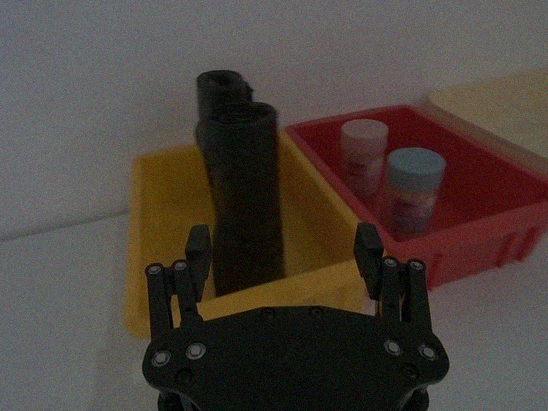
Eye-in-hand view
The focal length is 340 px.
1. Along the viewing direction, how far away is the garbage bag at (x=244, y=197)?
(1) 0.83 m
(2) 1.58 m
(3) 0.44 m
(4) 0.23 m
(4)
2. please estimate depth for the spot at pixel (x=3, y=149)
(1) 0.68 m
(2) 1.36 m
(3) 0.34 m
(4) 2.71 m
(3)
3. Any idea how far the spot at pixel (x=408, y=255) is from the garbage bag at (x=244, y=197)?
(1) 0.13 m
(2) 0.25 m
(1)
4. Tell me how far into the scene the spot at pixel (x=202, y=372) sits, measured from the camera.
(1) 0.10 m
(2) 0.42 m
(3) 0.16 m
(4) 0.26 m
(1)
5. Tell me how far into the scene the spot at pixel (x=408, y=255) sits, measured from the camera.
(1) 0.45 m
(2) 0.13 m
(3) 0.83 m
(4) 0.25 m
(4)
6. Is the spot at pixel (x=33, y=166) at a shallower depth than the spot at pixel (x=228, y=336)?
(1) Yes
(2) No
(2)
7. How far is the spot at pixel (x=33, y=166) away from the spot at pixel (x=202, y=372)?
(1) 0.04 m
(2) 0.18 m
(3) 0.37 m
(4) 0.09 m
(3)
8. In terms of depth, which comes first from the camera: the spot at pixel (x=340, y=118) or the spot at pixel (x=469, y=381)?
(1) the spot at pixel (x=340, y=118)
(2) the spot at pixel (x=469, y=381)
(2)
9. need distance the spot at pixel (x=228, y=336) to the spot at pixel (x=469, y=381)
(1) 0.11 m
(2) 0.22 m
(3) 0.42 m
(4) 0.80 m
(2)
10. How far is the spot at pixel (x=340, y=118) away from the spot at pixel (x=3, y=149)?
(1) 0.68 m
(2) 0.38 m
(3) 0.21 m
(2)
